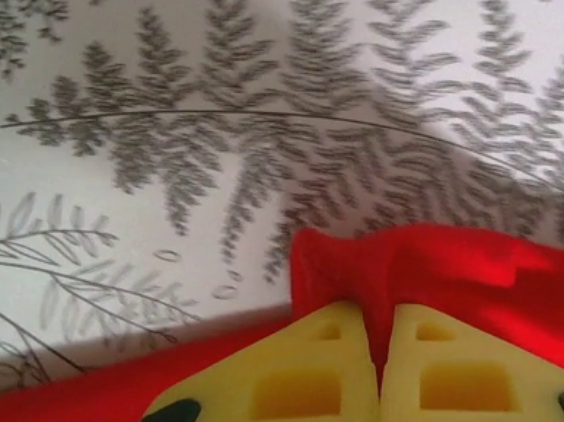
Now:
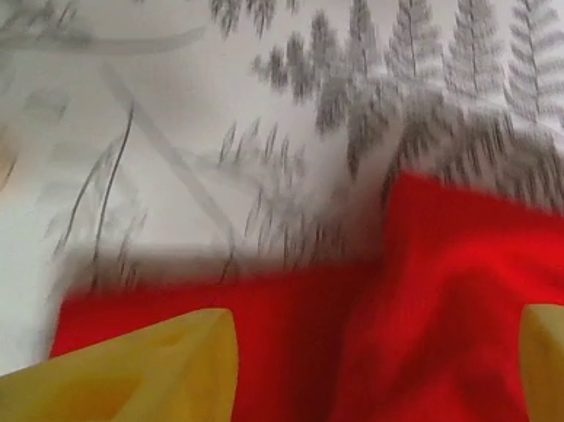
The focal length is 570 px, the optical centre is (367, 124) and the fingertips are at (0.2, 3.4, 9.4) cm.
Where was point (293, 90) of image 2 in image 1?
[74, 149]
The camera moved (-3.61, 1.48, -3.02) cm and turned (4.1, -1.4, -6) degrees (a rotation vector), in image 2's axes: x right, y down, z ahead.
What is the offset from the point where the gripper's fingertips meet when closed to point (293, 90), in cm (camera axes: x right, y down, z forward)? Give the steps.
In image 1: (74, 149)
Lens distortion: small
With the camera's turn undone = (74, 149) rotated by (-4.1, 1.4, 6) degrees = (87, 160)
Disparity in x = 87 - 293 = -206 px
Pixels from centre = 87 - 367 = -280 px
Depth = (focal length * move right - pixels from centre * move ahead) / disparity = (570 * (-3.61) - (-280) * (-3.02)) / (-206) = (-2057.7 - 845.6) / (-206) = -2903.3 / (-206) = 14.1 cm
Right of the camera = (x - centre x) * depth / focal length = (293 - 367) * 14.1 / 570 = -1.8 cm
Down from the camera = (y - centre y) * depth / focal length = (90 - 124) * 14.1 / 570 = -0.8 cm
Offset = (right, down, depth) - fingertips = (-1.8, -0.8, 14.1) - (0.2, 3.4, 9.4) = (-2.0, -4.2, 4.7) cm
Is that point where the fingertips would close? no
